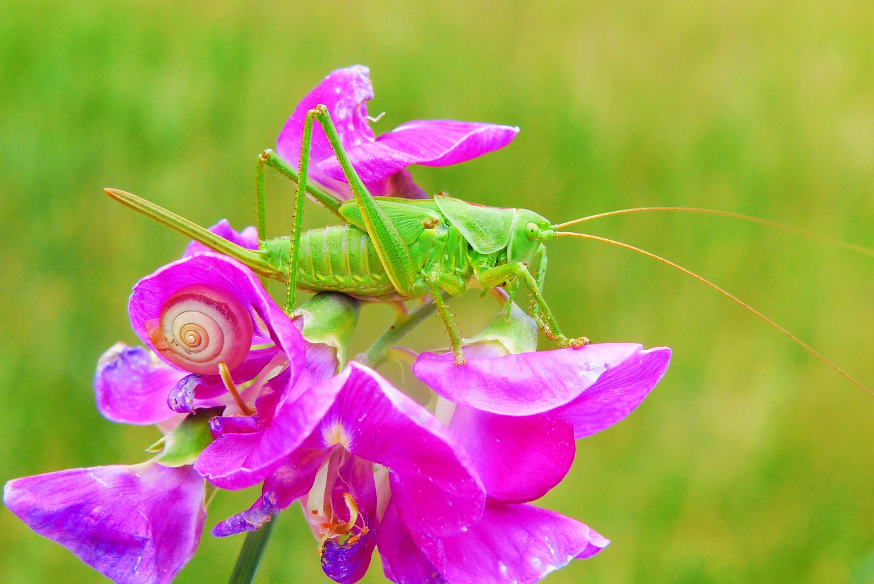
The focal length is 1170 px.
> Report the longest visible dimension of the purple petal located at <534, 376>.
24 millimeters.
> please estimate depth for the snail shell located at <203, 330>
111 millimeters.
